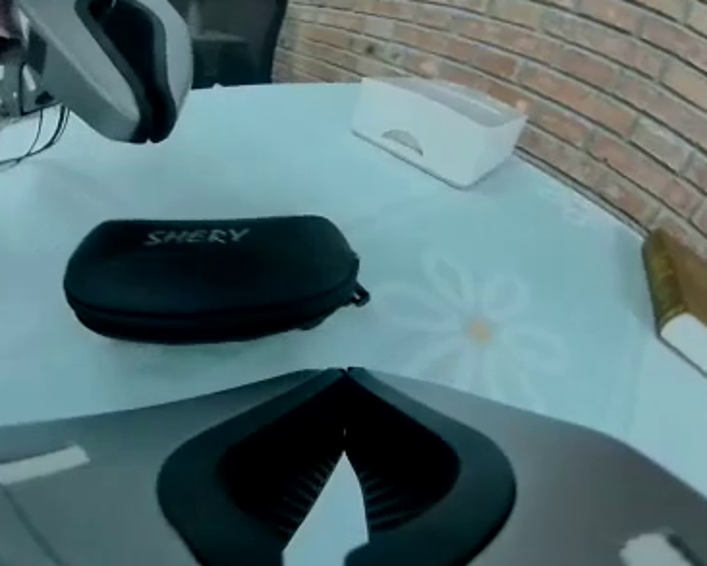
Q: Give me the range from the camera to the spot at pixel (487, 143). (Unit: cm) Digits only.
A: 31
Q: Which one is closer to the lens, the spot at pixel (532, 346) or the spot at pixel (209, 132), in this image?
A: spot at pixel (532, 346)
Q: The spot at pixel (308, 265) is less than 6 cm from camera, true? Write 1 for yes and 0 for no.
A: 0
Q: Could you work out the distance between the spot at pixel (487, 143) and the spot at pixel (118, 109)? (Unit: cm) Digits only.
A: 35
Q: I wonder if the spot at pixel (157, 283) is further away from the camera than the spot at pixel (396, 275). Write 1 for yes and 0 for no.
A: 0
Q: What depth does the camera see the spot at pixel (118, 109) at? (Unit: cm) Digits only.
A: 9
